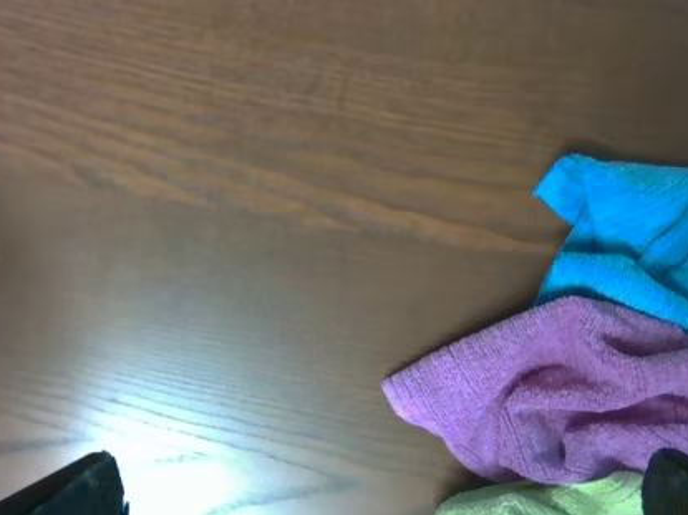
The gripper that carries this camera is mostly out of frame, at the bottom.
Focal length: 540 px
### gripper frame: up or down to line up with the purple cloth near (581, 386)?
down

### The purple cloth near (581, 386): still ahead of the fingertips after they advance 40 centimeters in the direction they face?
no

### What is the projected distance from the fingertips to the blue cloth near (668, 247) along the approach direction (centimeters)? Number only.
27.8

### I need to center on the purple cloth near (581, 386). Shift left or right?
right

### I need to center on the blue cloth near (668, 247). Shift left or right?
right

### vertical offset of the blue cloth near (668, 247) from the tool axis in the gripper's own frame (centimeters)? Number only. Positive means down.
5.1

